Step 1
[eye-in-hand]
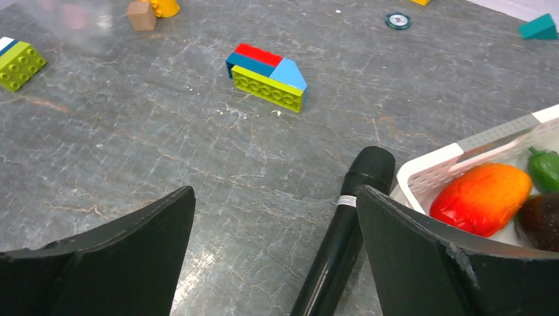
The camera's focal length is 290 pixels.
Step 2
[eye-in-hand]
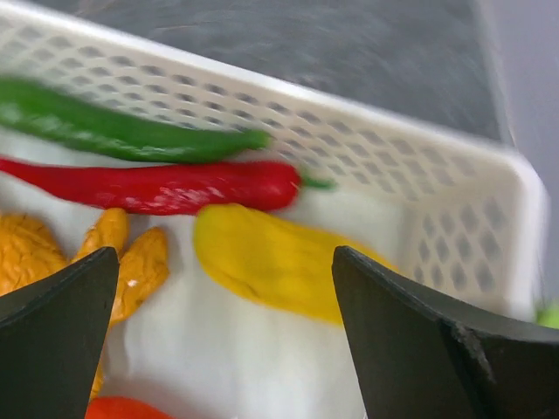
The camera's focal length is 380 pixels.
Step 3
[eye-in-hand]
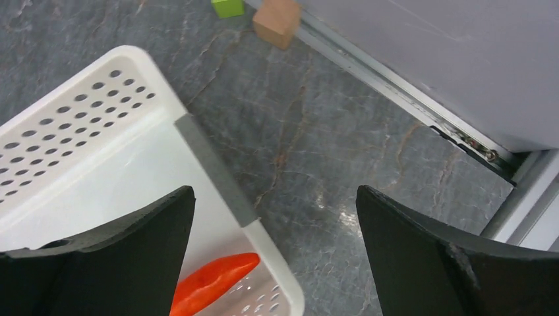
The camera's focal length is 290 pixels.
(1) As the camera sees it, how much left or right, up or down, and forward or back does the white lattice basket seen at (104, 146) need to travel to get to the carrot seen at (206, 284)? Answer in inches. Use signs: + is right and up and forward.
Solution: [+4.3, -4.3, -1.9]
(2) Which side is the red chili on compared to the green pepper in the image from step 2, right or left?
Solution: right
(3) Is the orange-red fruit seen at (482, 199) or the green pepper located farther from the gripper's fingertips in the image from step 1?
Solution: green pepper
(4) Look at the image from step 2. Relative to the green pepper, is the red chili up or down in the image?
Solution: down
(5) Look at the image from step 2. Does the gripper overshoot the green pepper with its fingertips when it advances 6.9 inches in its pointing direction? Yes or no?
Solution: yes
